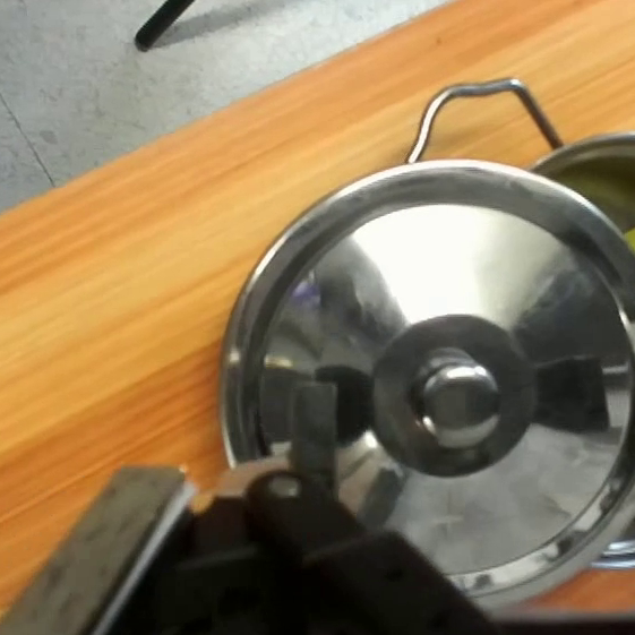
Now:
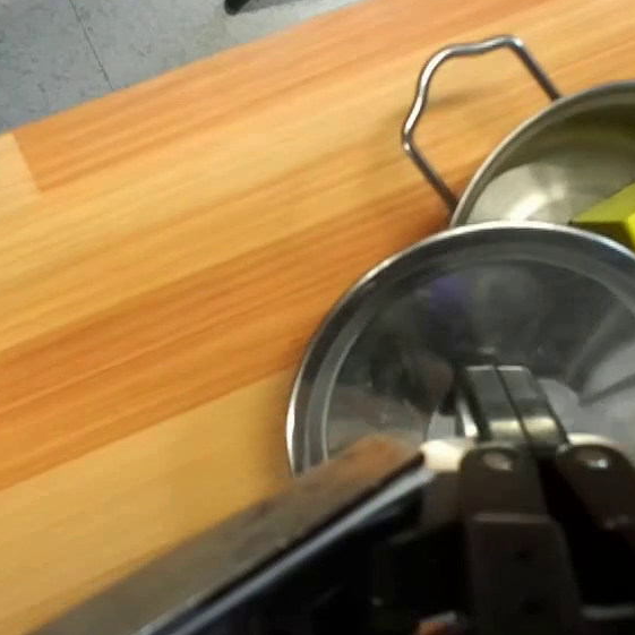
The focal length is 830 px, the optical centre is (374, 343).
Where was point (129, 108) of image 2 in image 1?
[49, 215]
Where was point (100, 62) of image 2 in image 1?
[9, 110]
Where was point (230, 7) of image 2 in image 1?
[141, 43]
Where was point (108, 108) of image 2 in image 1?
[25, 217]
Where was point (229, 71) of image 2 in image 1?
[153, 166]
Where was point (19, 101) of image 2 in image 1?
out of view
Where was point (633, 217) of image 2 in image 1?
moved
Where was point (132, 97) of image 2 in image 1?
[52, 203]
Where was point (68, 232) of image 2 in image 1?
out of view
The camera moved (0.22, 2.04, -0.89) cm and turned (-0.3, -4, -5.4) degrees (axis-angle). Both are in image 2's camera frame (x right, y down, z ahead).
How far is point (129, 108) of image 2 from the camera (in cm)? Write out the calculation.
Same point in image 1: (49, 215)
Lens distortion: small
With the camera's turn undone = (49, 215) rotated by (0.3, 4, 5.4) degrees = (127, 187)
Shift in y = 187 − 108 = 79 px
Pixels from centre = 187 − 343 = -156 px
Depth = (focal length × move down − pixels from centre × move ahead) ÷ shift = (830 × 2.04 − (-156) × (-0.89)) ÷ 79 = (1693.2 − 138.84) ÷ 79 = 1554.36 ÷ 79 = 19.7 cm
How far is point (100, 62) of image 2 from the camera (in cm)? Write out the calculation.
Same point in image 1: (9, 110)
Lens distortion: small
With the camera's turn undone = (9, 110) rotated by (0.3, 4, 5.4) degrees = (98, 82)
Shift in y = 82 − 62 = 20 px
Pixels from centre = 82 − 343 = -261 px
Depth = (focal length × move down − pixels from centre × move ahead) ÷ shift = (830 × 2.04 − (-261) × (-0.89)) ÷ 20 = (1693.2 − 232.29) ÷ 20 = 1460.91 ÷ 20 = 73.0 cm
